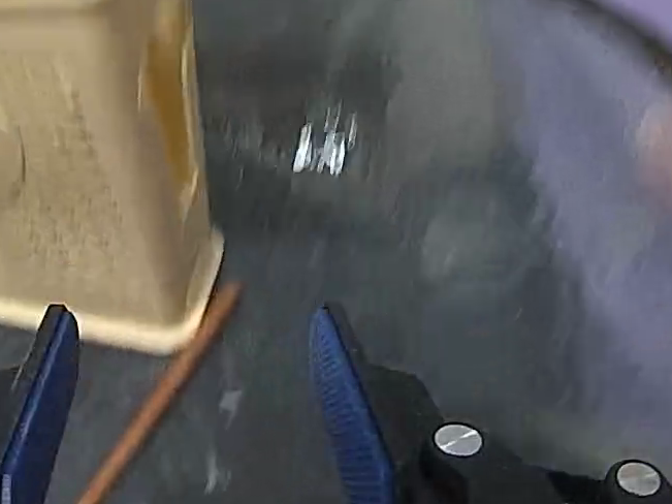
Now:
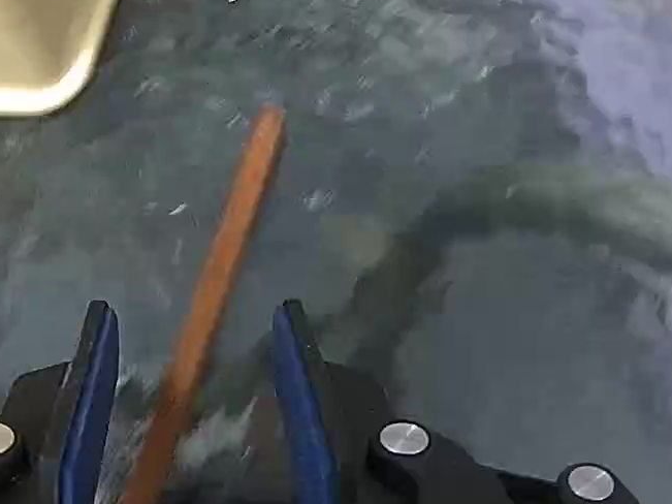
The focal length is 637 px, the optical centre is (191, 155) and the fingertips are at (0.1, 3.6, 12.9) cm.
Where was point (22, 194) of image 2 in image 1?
[133, 411]
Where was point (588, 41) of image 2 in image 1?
[597, 265]
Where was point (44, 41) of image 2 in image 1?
[176, 300]
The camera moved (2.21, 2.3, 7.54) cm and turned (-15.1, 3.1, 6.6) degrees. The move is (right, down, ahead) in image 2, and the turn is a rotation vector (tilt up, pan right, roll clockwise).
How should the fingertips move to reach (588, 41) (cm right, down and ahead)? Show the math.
Same point in image 1: (597, 265)
Lens distortion: too large to triangulate
Depth by eye: about 15.9 cm
Right of the camera: about 11.7 cm
Down from the camera: about -3.3 cm
Offset = (right, down, depth) - fingertips = (11.7, -3.3, 15.9) - (0.1, 3.6, 12.9) = (11.6, -6.9, 3.0) cm
Between the fingers? no
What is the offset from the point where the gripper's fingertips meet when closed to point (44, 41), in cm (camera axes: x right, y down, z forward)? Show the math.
Same point in image 1: (176, 300)
Lens distortion: small
Corrected for the turn = (176, 300) rotated by (15.1, -3.1, -6.6) degrees = (149, 133)
Disparity in x = 149 - 44 = 105 px
Pixels from centre = 149 - 191 = -42 px
Depth = (focal length * move right - pixels from centre * move ahead) / disparity = (637 * 2.21 - (-42) * 7.54) / 105 = (1407.77 - (-316.68)) / 105 = 1724.45 / 105 = 16.4 cm
Right of the camera = (x - centre x) * depth / focal length = (44 - 191) * 16.4 / 637 = -3.8 cm
Down from the camera = (y - centre y) * depth / focal length = (41 - 155) * 16.4 / 637 = -2.9 cm
Offset = (right, down, depth) - fingertips = (-3.8, -2.9, 16.4) - (0.1, 3.6, 12.9) = (-3.9, -6.5, 3.5) cm
Between the fingers? no
